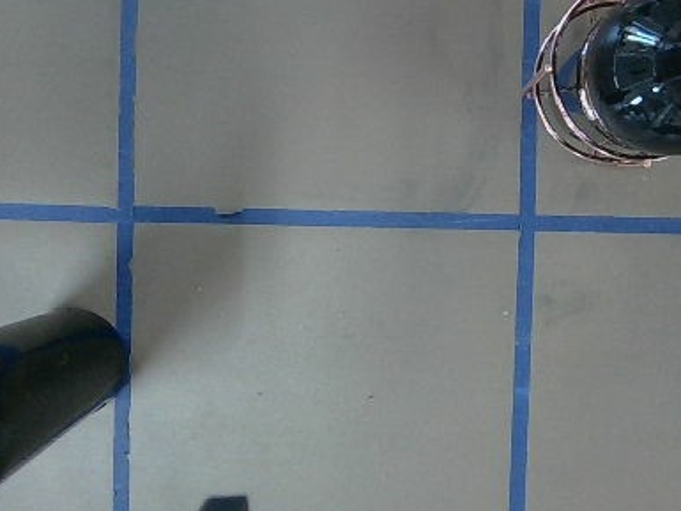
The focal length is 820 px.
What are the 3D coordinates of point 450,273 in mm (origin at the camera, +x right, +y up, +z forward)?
(67, -11, 498)

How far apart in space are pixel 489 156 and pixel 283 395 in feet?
0.64

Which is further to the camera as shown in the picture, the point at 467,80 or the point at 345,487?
the point at 345,487

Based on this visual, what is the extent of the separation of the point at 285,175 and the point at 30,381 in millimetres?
180

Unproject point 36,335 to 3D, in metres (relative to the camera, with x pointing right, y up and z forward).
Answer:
(-0.158, -0.041, 0.455)

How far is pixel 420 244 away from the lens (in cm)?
49.8

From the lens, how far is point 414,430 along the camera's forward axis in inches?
20.09

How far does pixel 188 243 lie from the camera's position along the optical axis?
51.5cm

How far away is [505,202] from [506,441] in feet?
0.48

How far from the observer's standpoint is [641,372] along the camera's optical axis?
0.49m

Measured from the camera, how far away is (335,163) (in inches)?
19.66

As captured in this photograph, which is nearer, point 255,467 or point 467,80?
point 467,80

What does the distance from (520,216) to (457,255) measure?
4.6cm

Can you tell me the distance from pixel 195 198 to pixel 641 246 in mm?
274

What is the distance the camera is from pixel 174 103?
507mm

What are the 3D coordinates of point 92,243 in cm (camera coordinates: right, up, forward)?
(-15.0, 0.8, 52.2)

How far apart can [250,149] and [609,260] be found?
229 millimetres

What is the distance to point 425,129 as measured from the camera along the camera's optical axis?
0.49m

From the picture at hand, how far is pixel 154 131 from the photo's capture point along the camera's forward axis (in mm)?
511

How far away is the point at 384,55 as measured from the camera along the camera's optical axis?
1.605ft
